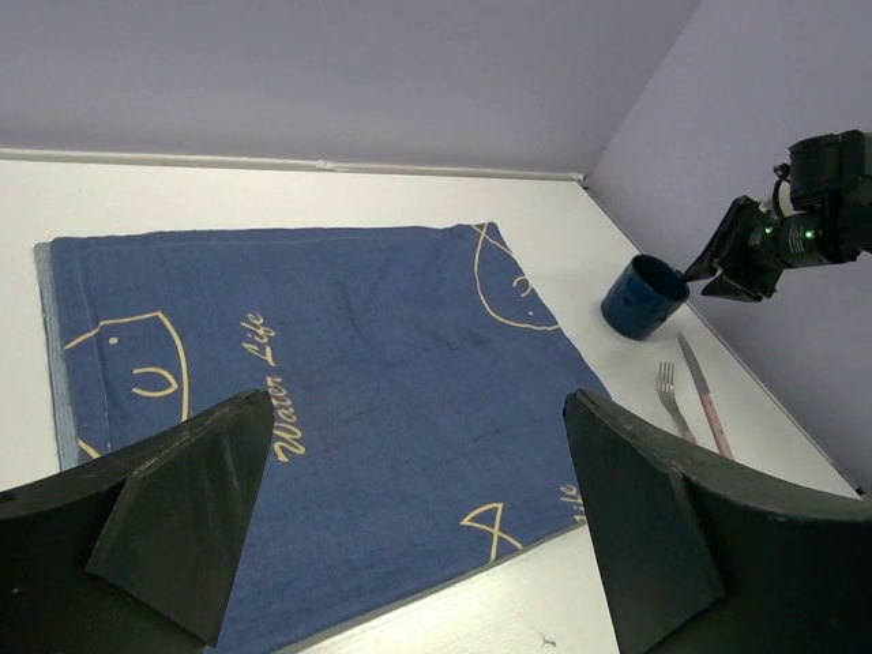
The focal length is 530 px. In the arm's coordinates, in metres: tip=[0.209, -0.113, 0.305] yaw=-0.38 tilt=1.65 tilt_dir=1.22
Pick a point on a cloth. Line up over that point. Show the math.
Cloth: pixel (410, 357)
Spot straight below the gripper: (283, 651)
Gap right in the picture ≈ 0.077 m
Gap up in the picture ≈ 0.277 m
Picture right, in the arm's axes = (cos(yaw), sin(yaw)) = (cos(-0.38), sin(-0.38)) = (0.929, -0.371)
Picture up, in the arm's axes = (-sin(yaw), cos(yaw)) = (0.371, 0.929)
Move = gap right · picture right + gap up · picture up = 0.077 · (0.929, -0.371) + 0.277 · (0.371, 0.929) = (0.174, 0.229) m
Goal = tip + move = (0.209, -0.113) + (0.174, 0.229) = (0.383, 0.116) m
Length of the move = √(0.174² + 0.229²) = 0.288 m
Lined up before moving (within 0.02 m)? 0.288 ≥ 0.02, so no
